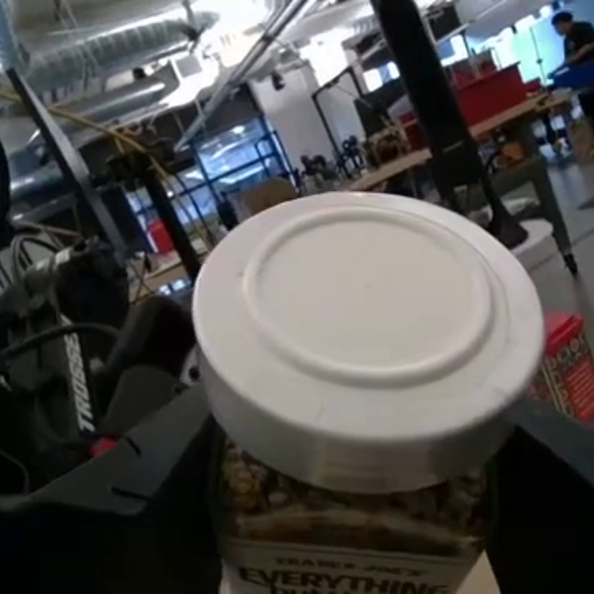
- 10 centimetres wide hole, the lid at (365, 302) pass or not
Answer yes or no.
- yes
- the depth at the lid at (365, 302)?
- roughly 7.3 centimetres
